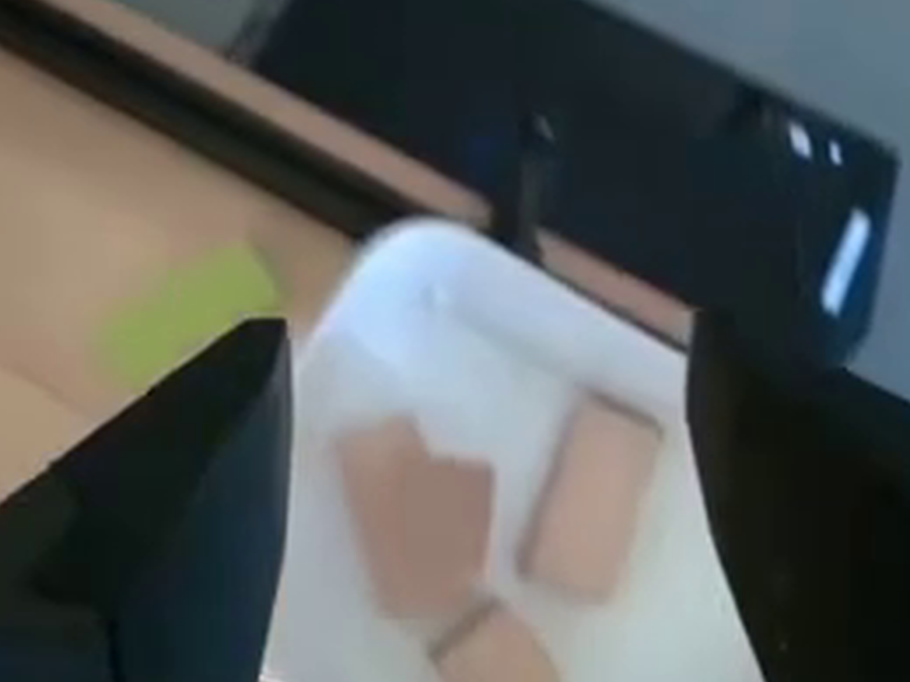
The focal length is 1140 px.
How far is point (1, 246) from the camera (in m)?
0.410
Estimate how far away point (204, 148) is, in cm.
41.9
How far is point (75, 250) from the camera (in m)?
0.412
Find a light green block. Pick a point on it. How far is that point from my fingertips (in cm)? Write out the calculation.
Where the fingertips would meet: pixel (511, 379), depth ≈ 10.9 cm
Light green block: pixel (194, 306), depth ≈ 40.5 cm
Ahead = object depth - fingertip depth = 40.5 - 10.9 = 29.6 cm
Right of the fingertips ≈ -8.4 cm
Down from the fingertips ≈ 2.4 cm
Straight-line distance = sqrt(ahead^2 + right^2 + down^2) = sqrt(29.6^2 + (-8.4)^2 + 2.4^2) = 30.9 cm
